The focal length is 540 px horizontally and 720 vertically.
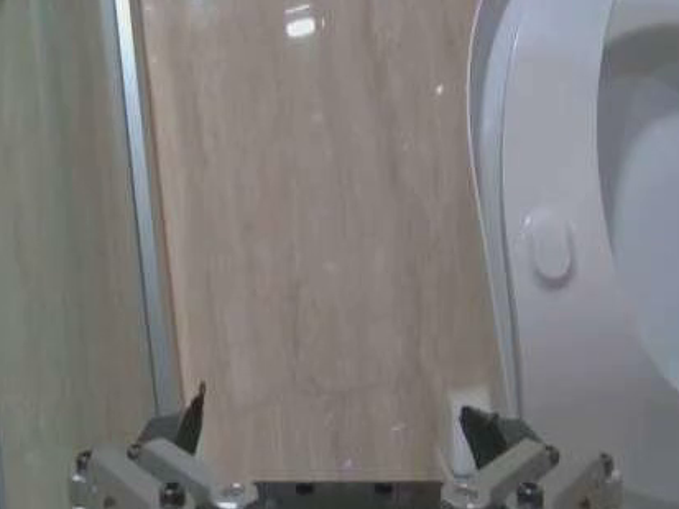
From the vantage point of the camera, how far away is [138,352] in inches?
30.71

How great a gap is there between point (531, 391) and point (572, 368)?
0.109ft

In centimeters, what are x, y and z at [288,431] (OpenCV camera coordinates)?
(-7.5, 19.5, 78.6)

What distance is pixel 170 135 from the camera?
838mm

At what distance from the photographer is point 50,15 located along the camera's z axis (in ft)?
2.146

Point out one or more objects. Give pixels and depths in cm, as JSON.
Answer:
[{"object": "lid", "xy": [653, 181], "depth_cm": 53.9}]

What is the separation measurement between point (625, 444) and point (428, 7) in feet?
1.957

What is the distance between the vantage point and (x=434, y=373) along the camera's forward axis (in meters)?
0.789

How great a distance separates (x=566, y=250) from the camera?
0.419m

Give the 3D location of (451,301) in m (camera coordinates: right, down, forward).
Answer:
(0.164, 0.052, 0.800)

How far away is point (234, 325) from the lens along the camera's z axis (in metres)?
0.806

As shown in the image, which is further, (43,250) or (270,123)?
(270,123)

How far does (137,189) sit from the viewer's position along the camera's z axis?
2.643ft

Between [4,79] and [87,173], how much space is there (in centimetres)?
19.4

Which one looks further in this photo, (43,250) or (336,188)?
(336,188)

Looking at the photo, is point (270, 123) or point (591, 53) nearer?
point (591, 53)

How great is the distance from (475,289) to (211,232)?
40.4 cm

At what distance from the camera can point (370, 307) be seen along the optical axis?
802 mm
